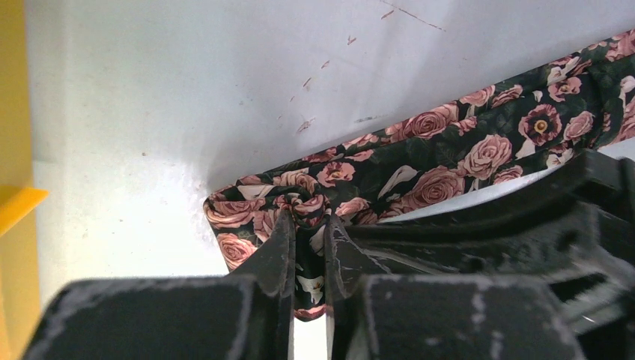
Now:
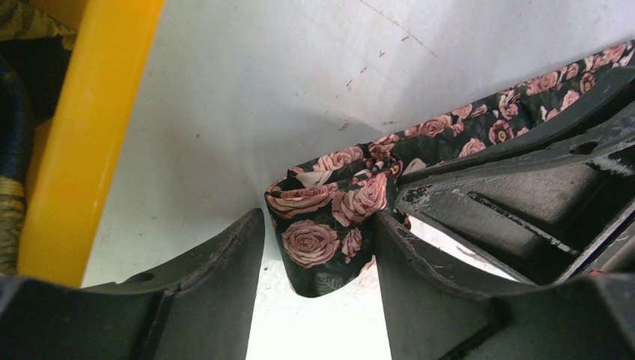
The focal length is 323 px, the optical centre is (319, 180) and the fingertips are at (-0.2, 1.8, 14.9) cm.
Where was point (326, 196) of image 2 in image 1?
[247, 214]
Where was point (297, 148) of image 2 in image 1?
[249, 156]
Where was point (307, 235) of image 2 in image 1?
[231, 246]
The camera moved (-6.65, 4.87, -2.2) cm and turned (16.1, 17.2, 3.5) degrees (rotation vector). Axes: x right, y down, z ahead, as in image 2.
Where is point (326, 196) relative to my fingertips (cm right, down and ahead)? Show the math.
Same point in image 1: (247, 214)
Lens distortion: small
Without the rotation = (247, 214) rotated by (-16.1, -17.2, -3.5) degrees = (128, 332)
Disparity in x = 128 − 326 = -198 px
Pixels from centre = 128 − 319 = -191 px
Depth = (focal length × move right − pixels from centre × move ahead) / disparity = (323 × (-6.65) − (-191) × (-2.2)) / (-198) = (-2147.95 − 420.2) / (-198) = -2568.15 / (-198) = 13.0 cm
Right of the camera = (x − centre x) × depth / focal length = (326 − 319) × 13.0 / 323 = 0.3 cm
Down from the camera = (y − centre y) × depth / focal length = (196 − 180) × 13.0 / 323 = 0.6 cm
Offset = (right, down, depth) − fingertips = (0.3, 0.6, 13.0) − (-0.2, 1.8, 14.9) = (0.5, -1.2, -1.9) cm
Between the fingers? no
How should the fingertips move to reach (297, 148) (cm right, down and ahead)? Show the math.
Same point in image 1: (249, 156)
Lens distortion: small
Without the rotation = (249, 156) rotated by (-16.1, -17.2, -3.5) degrees = (135, 260)
Disparity in x = 135 − 297 = -162 px
Pixels from centre = 135 − 319 = -184 px
Depth = (focal length × move right − pixels from centre × move ahead) / disparity = (323 × (-6.65) − (-184) × (-2.2)) / (-162) = (-2147.95 − 404.8) / (-162) = -2552.75 / (-162) = 15.8 cm
Right of the camera = (x − centre x) × depth / focal length = (297 − 319) × 15.8 / 323 = -1.1 cm
Down from the camera = (y − centre y) × depth / focal length = (148 − 180) × 15.8 / 323 = -1.6 cm
Offset = (right, down, depth) − fingertips = (-1.1, -1.6, 15.8) − (-0.2, 1.8, 14.9) = (-0.9, -3.4, 0.9) cm
Between the fingers? no
